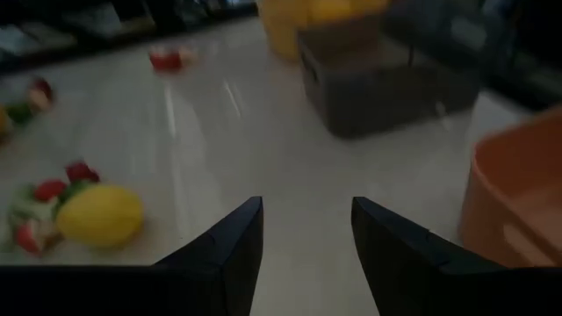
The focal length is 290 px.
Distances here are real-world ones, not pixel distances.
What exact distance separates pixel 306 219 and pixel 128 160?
0.221m

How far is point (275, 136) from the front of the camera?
1.057ft

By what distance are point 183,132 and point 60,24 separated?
40.8cm

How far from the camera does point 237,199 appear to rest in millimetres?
264

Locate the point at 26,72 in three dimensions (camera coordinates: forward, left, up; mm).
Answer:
(531, 484, 165)

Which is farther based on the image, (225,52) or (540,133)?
(225,52)

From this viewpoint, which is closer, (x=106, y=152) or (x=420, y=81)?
(x=420, y=81)

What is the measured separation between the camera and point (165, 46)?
0.548 m

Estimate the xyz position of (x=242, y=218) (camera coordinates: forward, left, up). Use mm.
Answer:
(84, 12, -17)

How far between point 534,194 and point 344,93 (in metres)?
0.175

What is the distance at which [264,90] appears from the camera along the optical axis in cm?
39.4

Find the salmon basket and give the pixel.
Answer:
[518,202]

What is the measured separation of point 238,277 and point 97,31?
751mm

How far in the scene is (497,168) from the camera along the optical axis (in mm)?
199

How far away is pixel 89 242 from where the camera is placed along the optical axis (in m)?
0.227

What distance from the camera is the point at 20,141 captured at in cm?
37.5

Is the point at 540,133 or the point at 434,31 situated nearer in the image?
the point at 540,133

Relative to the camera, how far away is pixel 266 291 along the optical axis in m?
0.195
